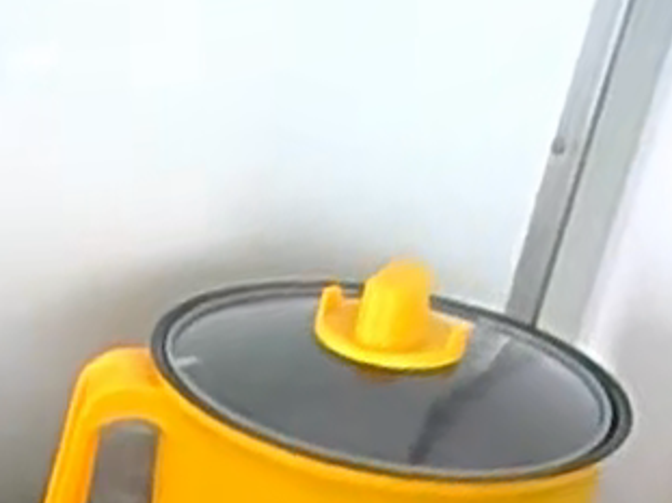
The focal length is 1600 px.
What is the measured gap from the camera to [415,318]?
574 mm

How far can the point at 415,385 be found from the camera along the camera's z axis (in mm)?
642

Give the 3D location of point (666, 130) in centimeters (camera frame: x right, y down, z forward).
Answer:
(15.0, -5.5, 77.2)

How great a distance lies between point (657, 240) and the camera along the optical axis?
2.504 feet

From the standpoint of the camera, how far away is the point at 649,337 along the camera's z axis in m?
0.753

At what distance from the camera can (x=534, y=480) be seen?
53.9cm

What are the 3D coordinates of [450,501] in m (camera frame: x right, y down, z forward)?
(0.037, 0.083, 0.531)

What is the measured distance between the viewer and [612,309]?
77.6 centimetres

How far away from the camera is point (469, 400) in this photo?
2.141 feet

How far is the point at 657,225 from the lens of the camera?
2.504 ft

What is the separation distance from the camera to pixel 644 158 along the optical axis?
30.58 inches

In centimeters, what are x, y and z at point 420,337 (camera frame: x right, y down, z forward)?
(2.9, 3.1, 57.6)
